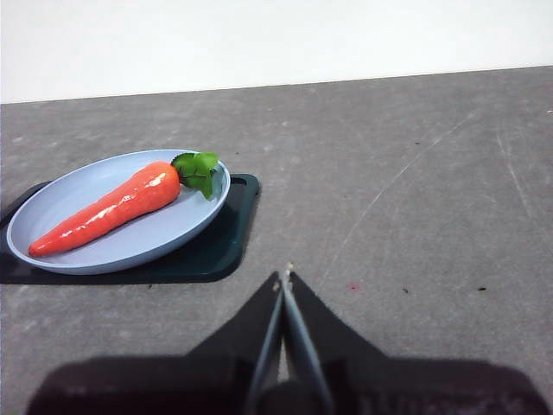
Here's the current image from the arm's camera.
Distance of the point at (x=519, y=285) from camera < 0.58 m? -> Yes
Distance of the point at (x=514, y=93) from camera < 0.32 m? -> No
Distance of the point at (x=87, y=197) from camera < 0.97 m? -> Yes
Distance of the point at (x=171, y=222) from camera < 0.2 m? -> No
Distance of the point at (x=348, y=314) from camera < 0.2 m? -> No
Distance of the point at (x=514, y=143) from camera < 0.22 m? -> No
